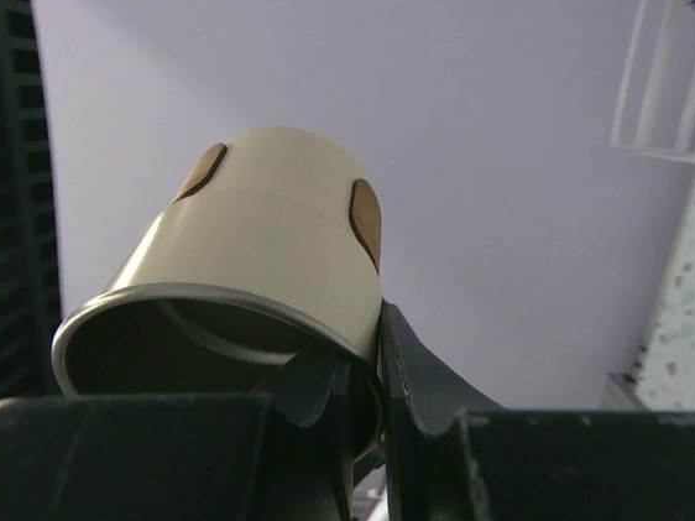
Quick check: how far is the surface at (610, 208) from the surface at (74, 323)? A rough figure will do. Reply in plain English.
Looks like 74 centimeters.
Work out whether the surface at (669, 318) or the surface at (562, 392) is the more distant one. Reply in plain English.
The surface at (562, 392).
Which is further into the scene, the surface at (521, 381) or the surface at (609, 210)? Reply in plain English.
Farther: the surface at (521, 381)
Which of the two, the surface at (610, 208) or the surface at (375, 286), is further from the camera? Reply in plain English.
The surface at (610, 208) is further away.
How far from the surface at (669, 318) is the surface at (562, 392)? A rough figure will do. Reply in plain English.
23 centimeters or so.
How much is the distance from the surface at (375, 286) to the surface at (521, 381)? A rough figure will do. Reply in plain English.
Roughly 76 centimeters.
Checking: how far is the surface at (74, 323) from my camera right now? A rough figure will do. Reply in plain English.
Maybe 11 centimeters.
